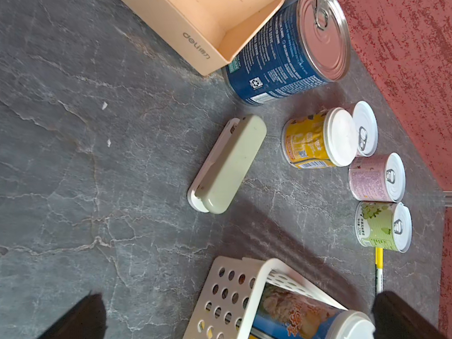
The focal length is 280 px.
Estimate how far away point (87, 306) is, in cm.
8.6
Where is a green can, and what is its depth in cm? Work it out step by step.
Pixel: (384, 225)
Endpoints: (355, 227), (411, 227)
Span in pixels = 411 - 355 = 56 px
Real span ≈ 9.3 cm
Depth = focal length · real span / span in pixels = 280 · 9.3 / 56 = 46.5 cm
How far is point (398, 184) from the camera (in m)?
0.463
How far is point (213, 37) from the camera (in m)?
0.305
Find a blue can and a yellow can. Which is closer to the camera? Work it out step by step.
Blue can: at (295, 55), depth ≈ 24.8 cm
Yellow can: at (320, 138), depth ≈ 32.7 cm
Depths: 24.8 < 32.7
Answer: blue can
